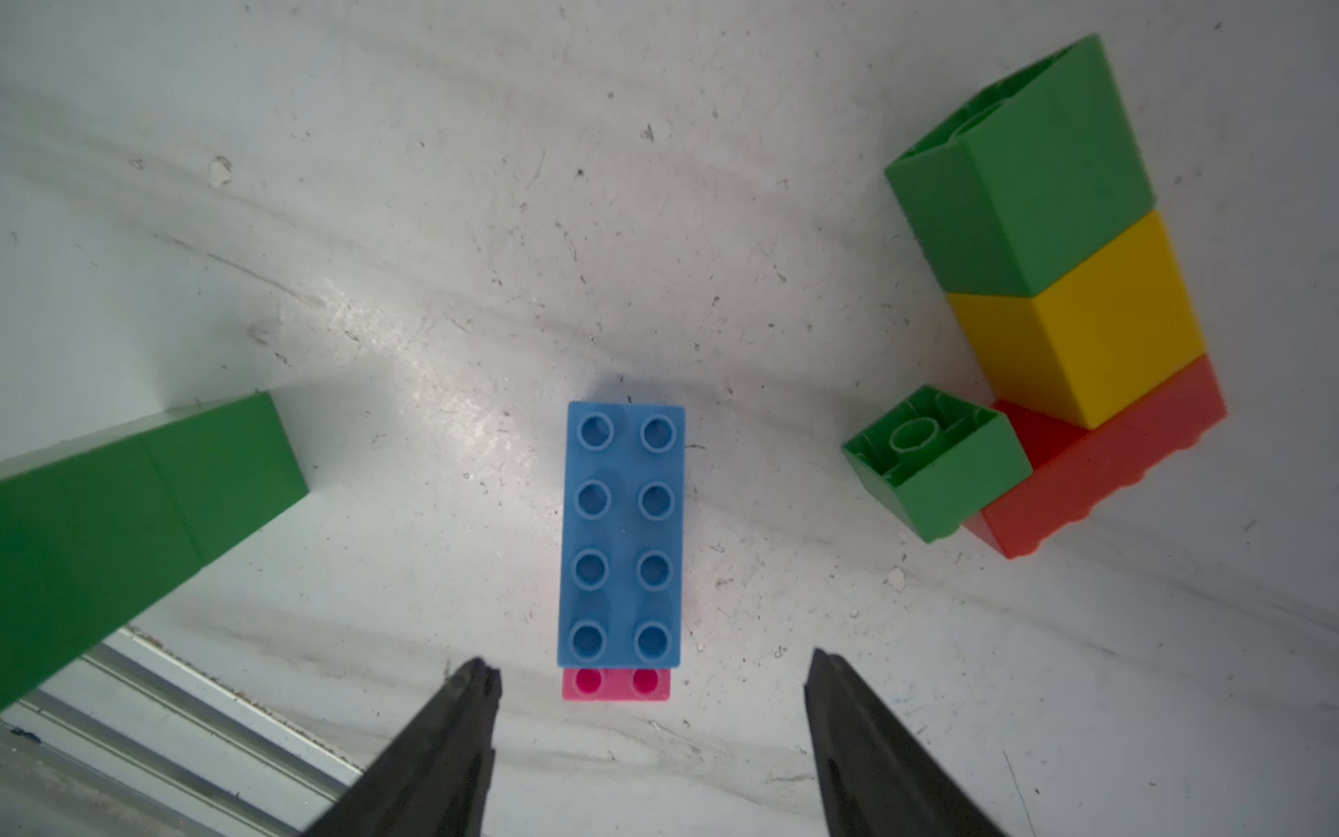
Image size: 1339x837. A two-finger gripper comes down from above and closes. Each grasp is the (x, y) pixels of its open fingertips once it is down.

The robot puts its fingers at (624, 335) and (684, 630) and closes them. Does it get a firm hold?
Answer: Yes

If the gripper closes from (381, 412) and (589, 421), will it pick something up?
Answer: No

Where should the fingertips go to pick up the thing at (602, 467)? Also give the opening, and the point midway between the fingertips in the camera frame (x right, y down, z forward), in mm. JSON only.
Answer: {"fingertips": [[533, 498], [711, 503]], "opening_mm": 52, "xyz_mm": [-8, 22, 137]}

